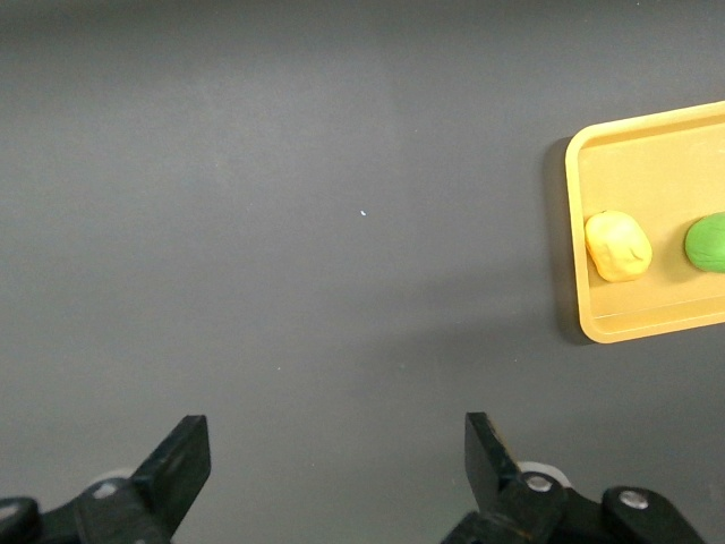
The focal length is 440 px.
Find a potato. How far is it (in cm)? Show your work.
Location: (617, 244)
Edges: (603, 212), (633, 279)
Span in pixels = sqrt((633 - 603)^2 + (279 - 212)^2) = 73 px
Physical span ≈ 8.4 cm
Depth = focal length * physical span / span in pixels = 440 * 8.4 / 73 = 50.6 cm
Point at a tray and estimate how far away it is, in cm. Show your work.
Location: (653, 169)
Edges: (643, 117), (662, 332)
Span in pixels = sqrt((662 - 643)^2 + (332 - 117)^2) = 216 px
Physical span ≈ 25.8 cm
Depth = focal length * physical span / span in pixels = 440 * 25.8 / 216 = 52.6 cm
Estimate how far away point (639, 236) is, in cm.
48.9
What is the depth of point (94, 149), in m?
0.507
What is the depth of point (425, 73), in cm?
50.1
